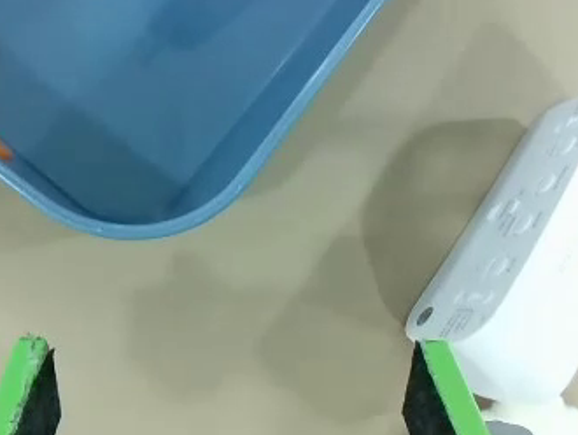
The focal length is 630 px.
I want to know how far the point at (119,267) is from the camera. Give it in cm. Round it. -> About 25 cm.
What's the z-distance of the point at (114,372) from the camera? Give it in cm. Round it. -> About 25 cm.
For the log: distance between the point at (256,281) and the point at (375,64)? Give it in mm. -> I get 115 mm.
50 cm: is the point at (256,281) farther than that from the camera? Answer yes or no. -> No
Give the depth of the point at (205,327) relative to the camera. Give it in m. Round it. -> It's roughly 0.26 m from the lens.
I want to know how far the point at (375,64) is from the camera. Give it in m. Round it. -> 0.29 m or so.
